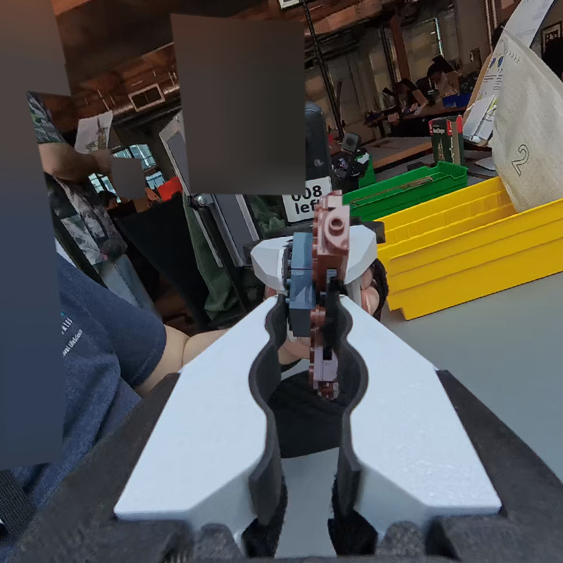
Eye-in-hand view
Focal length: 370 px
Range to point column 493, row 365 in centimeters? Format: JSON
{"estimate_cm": 36.3}

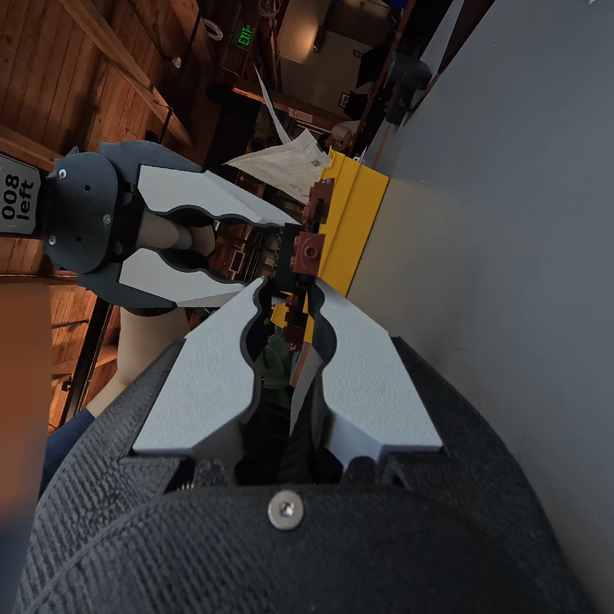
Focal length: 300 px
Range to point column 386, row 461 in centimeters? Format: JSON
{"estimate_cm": 6.4}

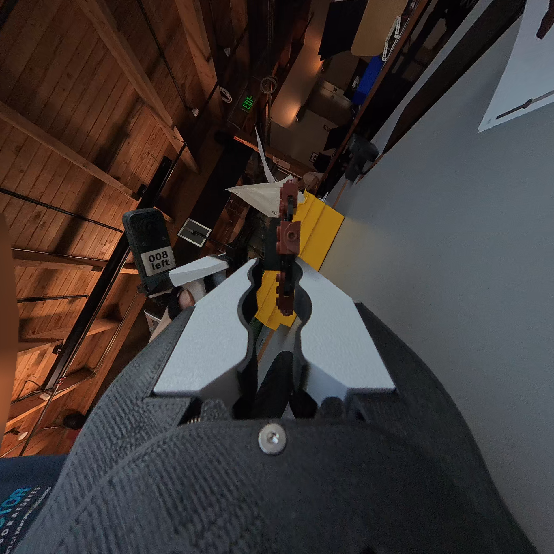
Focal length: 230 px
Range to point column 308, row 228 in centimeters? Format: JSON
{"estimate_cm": 48.8}

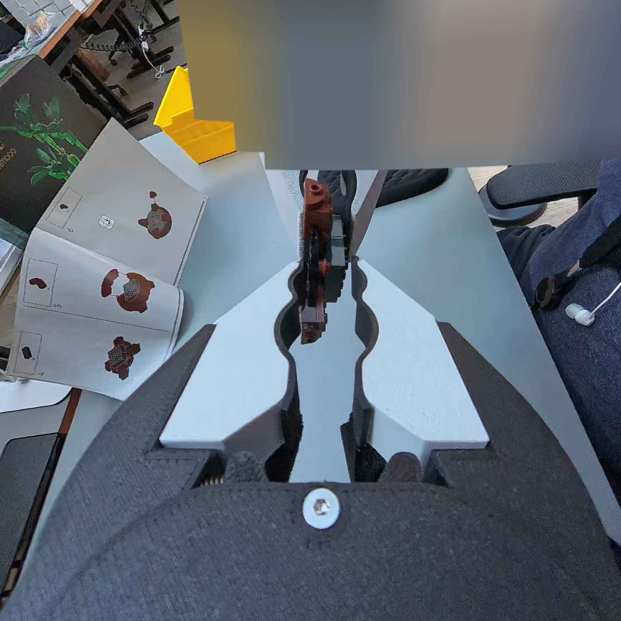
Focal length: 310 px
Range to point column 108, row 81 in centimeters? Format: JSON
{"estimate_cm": 373.9}

